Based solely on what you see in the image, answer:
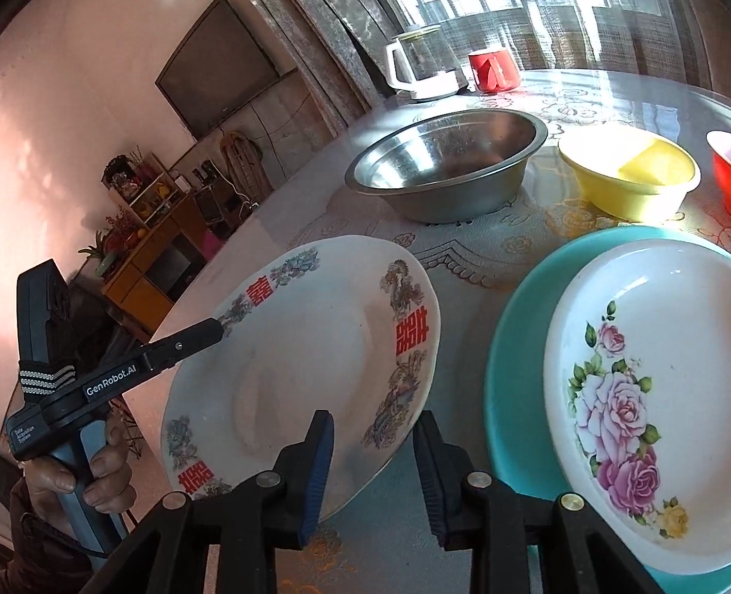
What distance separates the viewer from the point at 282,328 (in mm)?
222

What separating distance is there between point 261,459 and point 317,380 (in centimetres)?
5.8

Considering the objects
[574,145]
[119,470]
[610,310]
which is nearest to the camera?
[610,310]

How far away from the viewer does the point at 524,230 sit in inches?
8.00

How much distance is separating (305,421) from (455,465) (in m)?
0.107

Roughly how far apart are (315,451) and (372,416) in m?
0.054

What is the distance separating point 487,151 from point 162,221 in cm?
277.1

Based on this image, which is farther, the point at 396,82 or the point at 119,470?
the point at 396,82

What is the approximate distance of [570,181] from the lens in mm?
219

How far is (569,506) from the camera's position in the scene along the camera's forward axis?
0.174ft

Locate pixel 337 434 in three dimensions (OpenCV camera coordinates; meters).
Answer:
(-0.014, 0.067, 0.144)

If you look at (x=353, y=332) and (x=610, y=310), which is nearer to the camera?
(x=610, y=310)

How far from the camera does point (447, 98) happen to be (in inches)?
21.81

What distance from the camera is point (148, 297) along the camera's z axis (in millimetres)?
2241

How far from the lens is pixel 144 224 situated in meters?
2.310

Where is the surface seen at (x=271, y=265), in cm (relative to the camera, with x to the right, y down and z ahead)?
(-7.6, -2.7, 24.8)

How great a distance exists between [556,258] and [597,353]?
6.3 centimetres

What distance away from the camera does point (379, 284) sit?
18.7 cm

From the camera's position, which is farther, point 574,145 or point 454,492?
point 574,145

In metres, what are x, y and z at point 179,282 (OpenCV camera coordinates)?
(-1.837, -0.195, 2.767)

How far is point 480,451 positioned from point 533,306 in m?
0.077

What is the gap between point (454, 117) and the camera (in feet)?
0.932

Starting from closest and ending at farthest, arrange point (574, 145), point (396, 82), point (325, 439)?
point (325, 439) < point (574, 145) < point (396, 82)
